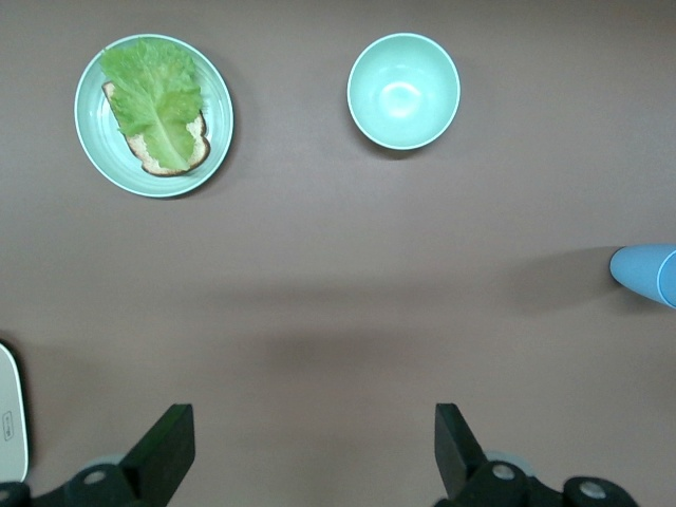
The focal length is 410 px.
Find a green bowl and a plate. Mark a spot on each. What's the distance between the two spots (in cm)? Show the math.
Green bowl: at (405, 81), depth: about 52.1 cm
Plate: at (104, 145), depth: about 52.9 cm
Difference in the image plane: about 39.8 cm
Depth difference = 52.9 - 52.1 = 0.8 cm
Distance = sqrt(difference in the image plane^2 + depth difference^2) = sqrt(39.8^2 + 0.8^2) = 39.8 cm
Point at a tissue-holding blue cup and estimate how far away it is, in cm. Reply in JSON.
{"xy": [644, 268], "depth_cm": 49.6}
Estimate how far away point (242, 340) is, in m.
0.580
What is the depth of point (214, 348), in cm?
58.1
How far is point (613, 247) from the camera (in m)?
0.568
